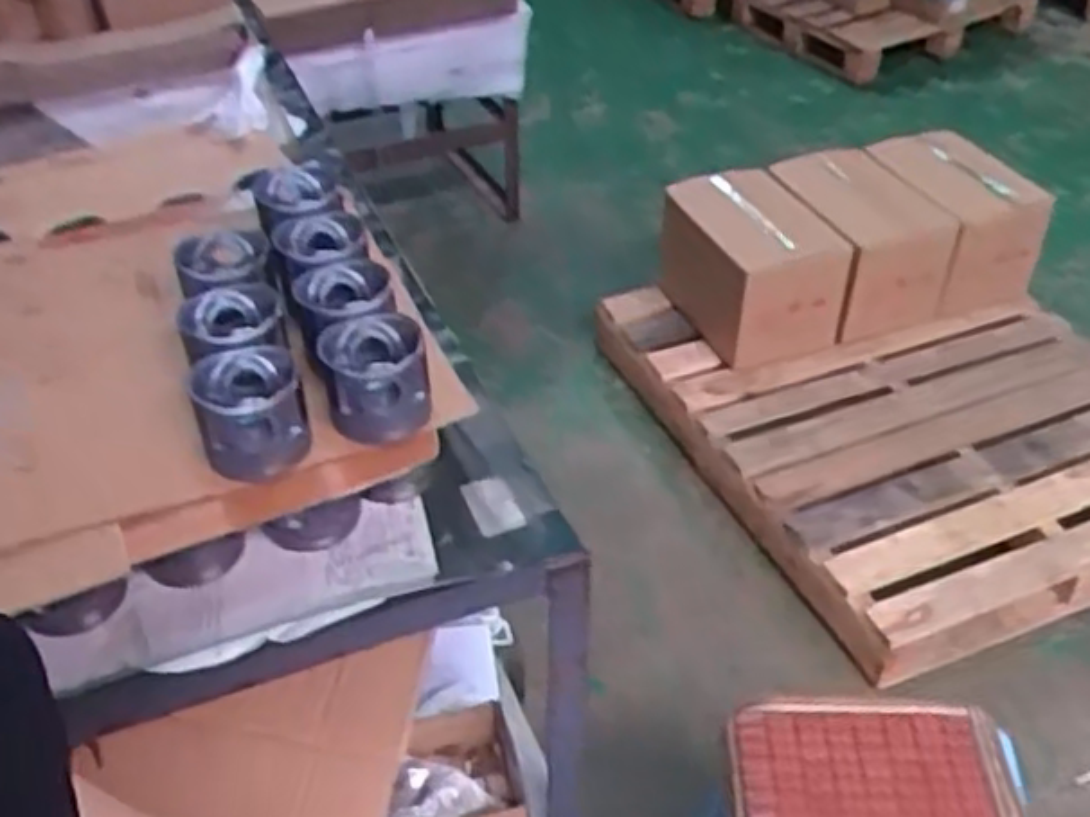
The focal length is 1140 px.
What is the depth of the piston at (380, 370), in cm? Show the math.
Edge pixels: (376, 313), (376, 445)
Real size ≈ 10.8 cm
Apparent size = 445 - 313 = 132 px
Depth = focal length · real size / apparent size = 1140 · 10.8 / 132 = 93.3 cm
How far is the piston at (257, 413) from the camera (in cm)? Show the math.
Edge pixels: (232, 348), (270, 478)
Real size ≈ 10.8 cm
Apparent size = √((270 - 232)² + (478 - 348)²) = 135 px
Depth = focal length · real size / apparent size = 1140 · 10.8 / 135 = 91.2 cm
